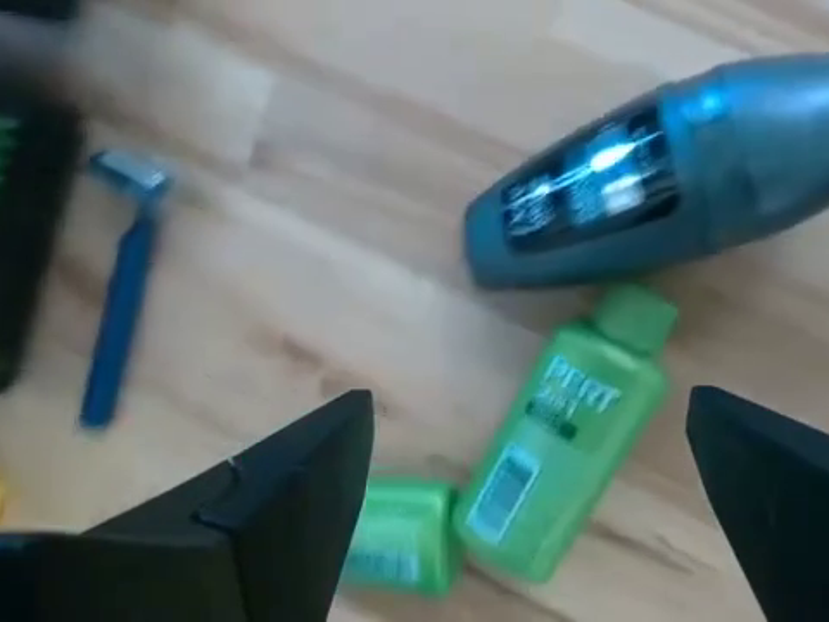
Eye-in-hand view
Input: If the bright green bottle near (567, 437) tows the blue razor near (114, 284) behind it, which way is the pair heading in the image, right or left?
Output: Right.
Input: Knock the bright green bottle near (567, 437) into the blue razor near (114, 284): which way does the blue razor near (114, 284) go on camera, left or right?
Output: Left.
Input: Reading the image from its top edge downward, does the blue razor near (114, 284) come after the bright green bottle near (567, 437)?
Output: No.
